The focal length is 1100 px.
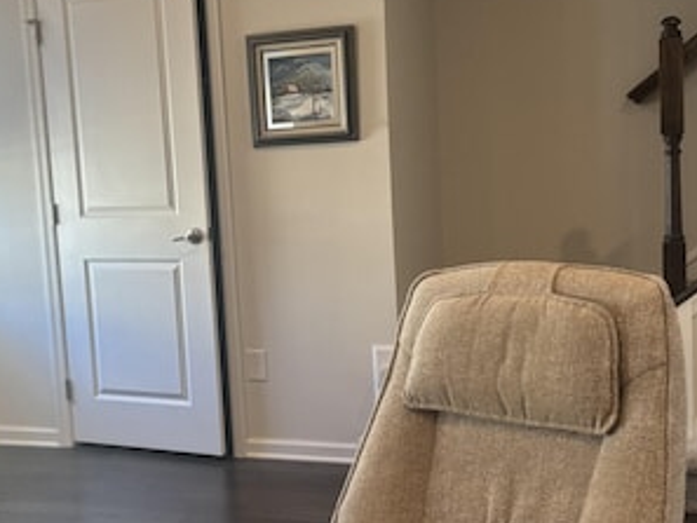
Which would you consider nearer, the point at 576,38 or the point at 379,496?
the point at 379,496

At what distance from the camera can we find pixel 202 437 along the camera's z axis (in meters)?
4.46

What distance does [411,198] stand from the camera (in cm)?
452

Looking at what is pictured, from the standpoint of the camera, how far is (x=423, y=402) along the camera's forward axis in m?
2.23

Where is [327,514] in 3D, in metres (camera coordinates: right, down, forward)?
(-0.08, 0.87, 3.78)

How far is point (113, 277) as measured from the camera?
14.9 feet

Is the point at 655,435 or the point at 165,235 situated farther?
the point at 165,235

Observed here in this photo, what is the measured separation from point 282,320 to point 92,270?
863 mm

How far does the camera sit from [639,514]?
1.95m

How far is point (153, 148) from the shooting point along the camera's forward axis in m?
4.39

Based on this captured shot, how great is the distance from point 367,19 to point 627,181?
1.42 m

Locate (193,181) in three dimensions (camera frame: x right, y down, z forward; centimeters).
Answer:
(-62, -32, 435)

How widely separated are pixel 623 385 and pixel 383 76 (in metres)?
2.33

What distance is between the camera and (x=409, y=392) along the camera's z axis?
2.24 metres

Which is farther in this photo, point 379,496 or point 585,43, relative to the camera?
point 585,43

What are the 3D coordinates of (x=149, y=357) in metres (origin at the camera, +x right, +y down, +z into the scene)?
(-0.83, 0.40, 4.51)

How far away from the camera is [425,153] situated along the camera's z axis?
4.77 meters

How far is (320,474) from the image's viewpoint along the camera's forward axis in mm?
4227

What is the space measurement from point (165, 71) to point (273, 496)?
1.71 metres

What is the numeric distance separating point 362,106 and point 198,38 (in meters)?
0.71

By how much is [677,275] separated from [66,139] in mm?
2447
